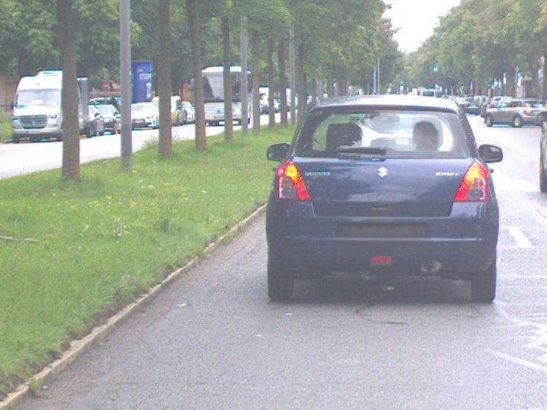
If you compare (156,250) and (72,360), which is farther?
(156,250)

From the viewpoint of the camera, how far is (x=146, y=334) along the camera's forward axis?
53.0ft

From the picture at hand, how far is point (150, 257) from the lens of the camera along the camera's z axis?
20.2 meters

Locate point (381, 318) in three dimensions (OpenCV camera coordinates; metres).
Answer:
(0.73, 0.77, 17.49)

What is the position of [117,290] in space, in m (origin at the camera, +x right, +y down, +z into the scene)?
(-1.01, 0.55, 16.78)

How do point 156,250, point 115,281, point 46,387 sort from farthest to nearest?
point 156,250
point 115,281
point 46,387

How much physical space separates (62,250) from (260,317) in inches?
154

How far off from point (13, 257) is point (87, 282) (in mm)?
3164

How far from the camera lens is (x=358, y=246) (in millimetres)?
17442

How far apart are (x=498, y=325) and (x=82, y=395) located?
476 centimetres

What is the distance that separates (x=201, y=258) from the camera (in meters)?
21.4

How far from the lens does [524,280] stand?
68.2 feet

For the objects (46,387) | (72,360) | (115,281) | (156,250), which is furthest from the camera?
(156,250)

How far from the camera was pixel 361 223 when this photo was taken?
17.6 metres

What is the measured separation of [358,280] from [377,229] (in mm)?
902

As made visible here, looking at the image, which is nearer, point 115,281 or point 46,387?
point 46,387

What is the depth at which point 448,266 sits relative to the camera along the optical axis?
17.5 m

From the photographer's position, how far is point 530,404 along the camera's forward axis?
1274 cm

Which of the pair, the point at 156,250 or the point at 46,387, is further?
the point at 156,250

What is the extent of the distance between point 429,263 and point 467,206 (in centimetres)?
47

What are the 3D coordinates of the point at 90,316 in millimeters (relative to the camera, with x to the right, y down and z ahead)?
(-1094, 663, 15504)

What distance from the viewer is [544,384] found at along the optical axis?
529 inches

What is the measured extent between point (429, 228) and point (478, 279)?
0.88m
